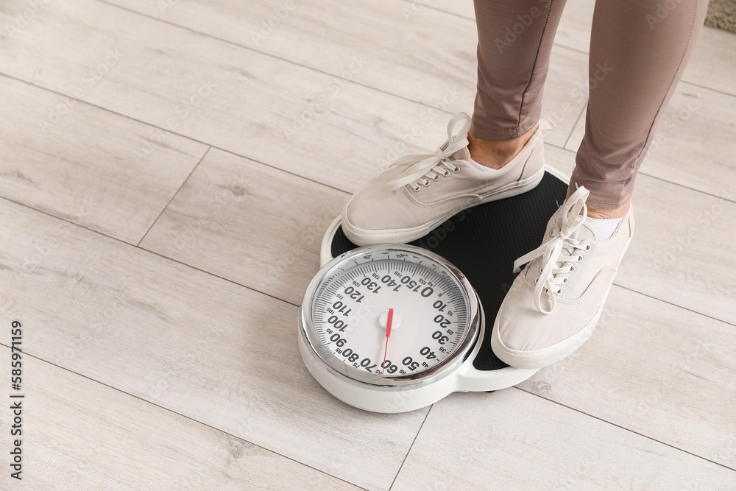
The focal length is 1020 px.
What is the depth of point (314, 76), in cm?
136.7
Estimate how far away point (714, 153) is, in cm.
128.0
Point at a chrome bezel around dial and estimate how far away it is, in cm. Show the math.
Position in the image: (390, 380)
Opposite edges: (299, 315), (480, 328)
Size in the image = √((480 - 299)² + (328 - 315)²) = 181 px
Physical size ≈ 18.1 cm
Distance from the camera = focal length · physical size / size in the image = 1020 · 18.1 / 181 = 102.0 cm
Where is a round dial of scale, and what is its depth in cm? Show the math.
Position in the image: (390, 315)
Opposite edges: (303, 316), (477, 313)
Size in the image = √((477 - 303)² + (316 - 313)²) = 174 px
Physical size ≈ 17.7 cm
Distance from the camera = focal length · physical size / size in the image = 1020 · 17.7 / 174 = 103.8 cm
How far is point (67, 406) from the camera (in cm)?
103.7
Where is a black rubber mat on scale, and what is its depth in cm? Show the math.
Position in the image: (489, 245)
Opposite edges: (334, 256), (566, 185)
Size in the image = √((566 - 334)² + (256 - 185)²) = 243 px
Physical size ≈ 26.4 cm
Distance from the camera = focal length · physical size / size in the image = 1020 · 26.4 / 243 = 110.8 cm
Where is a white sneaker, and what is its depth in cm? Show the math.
Position in the image: (435, 189)
Opposite edges: (342, 224), (542, 149)
Size in the image = √((542 - 342)² + (224 - 149)²) = 214 px
Physical size ≈ 23.0 cm
Distance from the camera = focal length · physical size / size in the image = 1020 · 23.0 / 214 = 109.6 cm
